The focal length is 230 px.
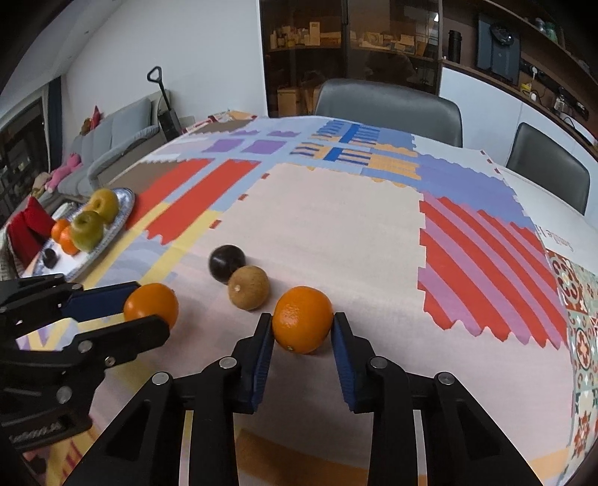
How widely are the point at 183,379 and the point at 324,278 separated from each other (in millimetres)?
115

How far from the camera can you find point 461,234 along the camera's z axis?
0.623 ft

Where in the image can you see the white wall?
(179,49)

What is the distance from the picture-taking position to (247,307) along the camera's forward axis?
0.14 metres

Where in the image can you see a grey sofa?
(112, 138)

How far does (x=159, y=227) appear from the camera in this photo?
21.2 cm

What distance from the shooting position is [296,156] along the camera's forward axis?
309 mm

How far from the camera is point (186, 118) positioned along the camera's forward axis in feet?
5.01

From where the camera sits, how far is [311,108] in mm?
1065

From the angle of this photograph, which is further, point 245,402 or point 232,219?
point 232,219

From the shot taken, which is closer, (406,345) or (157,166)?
(406,345)

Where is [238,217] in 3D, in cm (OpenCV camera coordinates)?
(-6.2, -3.9, 21.5)

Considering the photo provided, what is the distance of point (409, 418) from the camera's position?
1.89 inches

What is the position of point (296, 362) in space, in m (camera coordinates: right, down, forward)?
(-0.004, 0.060, 0.122)

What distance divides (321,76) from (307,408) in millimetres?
1294

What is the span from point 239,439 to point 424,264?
0.579 ft

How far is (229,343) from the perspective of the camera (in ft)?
0.43

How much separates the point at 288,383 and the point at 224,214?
0.17m

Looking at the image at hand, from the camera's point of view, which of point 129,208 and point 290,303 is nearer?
point 290,303
